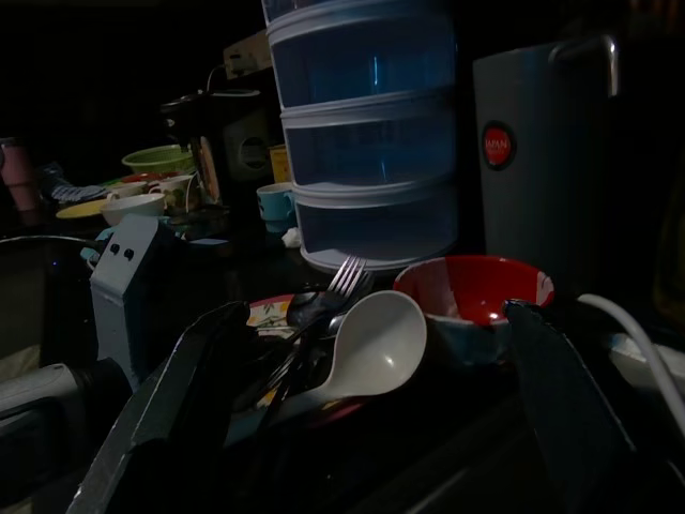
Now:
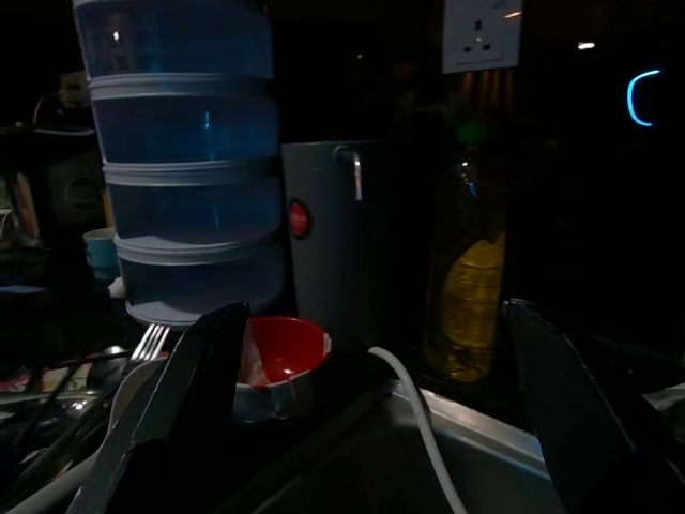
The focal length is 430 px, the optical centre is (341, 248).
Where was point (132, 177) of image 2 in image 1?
[310, 118]
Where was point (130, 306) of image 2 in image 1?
[306, 253]
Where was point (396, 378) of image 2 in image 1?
[621, 332]
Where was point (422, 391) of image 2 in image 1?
[658, 347]
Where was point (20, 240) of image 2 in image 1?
[204, 199]
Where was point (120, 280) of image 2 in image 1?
[293, 229]
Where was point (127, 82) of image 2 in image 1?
[305, 17]
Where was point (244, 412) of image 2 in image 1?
[463, 353]
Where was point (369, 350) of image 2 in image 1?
[580, 298]
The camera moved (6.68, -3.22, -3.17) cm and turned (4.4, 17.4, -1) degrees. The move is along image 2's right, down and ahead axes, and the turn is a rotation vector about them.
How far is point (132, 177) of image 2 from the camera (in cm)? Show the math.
Match in image 1: (310, 118)
Lens distortion: small
With the camera's turn undone = (310, 118) rotated by (-4.4, -17.4, 1) degrees = (176, 144)
Parallax in x = 176 - 132 = 44 px
Pixels from centre = 176 - 341 = -165 px
Depth = (focal length * move right - pixels from centre * move ahead) / parallax = (430 * 6.68 - (-165) * (-3.17)) / 44 = (2872.4 - 523.05) / 44 = 2349.35 / 44 = 53.4 cm
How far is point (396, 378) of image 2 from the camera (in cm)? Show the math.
Match in image 1: (621, 332)
Lens distortion: small
With the camera's turn undone = (621, 332) rotated by (-4.4, -17.4, 1) degrees = (463, 357)
Parallax in x = 463 - 396 = 67 px
Pixels from centre = 463 - 341 = 122 px
Depth = (focal length * move right - pixels from centre * move ahead) / parallax = (430 * 6.68 - 122 * (-3.17)) / 67 = (2872.4 - (-386.74)) / 67 = 3259.14 / 67 = 48.6 cm
